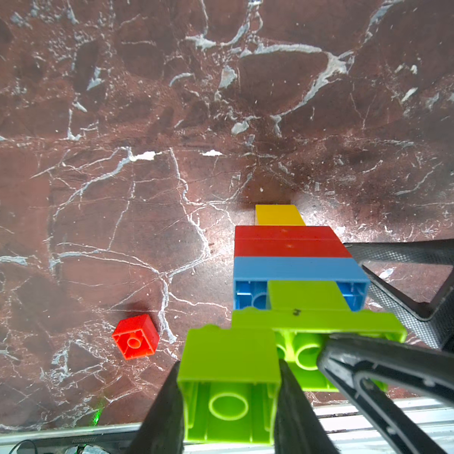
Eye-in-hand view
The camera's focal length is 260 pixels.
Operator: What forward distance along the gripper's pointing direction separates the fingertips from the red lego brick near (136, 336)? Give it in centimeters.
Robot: About 11.2 centimeters, forward only.
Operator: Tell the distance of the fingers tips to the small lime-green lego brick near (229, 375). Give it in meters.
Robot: It measures 0.019 meters.
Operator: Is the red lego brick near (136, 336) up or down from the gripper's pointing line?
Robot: Shift down.
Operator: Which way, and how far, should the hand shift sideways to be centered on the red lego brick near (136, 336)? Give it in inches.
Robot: Should be 3.6 inches left.
